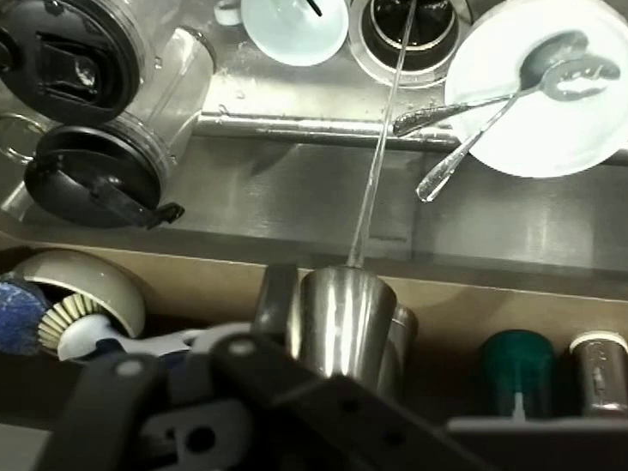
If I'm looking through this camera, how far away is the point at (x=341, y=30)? Approximately 45.4 centimeters.
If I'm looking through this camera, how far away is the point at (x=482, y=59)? Approximately 44.4 centimeters.
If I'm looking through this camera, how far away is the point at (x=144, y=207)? Approximately 49.0 centimeters.
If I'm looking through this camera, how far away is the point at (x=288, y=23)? Approximately 46.5 centimeters.
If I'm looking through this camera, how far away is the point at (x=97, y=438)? Approximately 9.3 centimeters.
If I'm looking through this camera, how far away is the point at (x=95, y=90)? Approximately 41.0 centimeters.
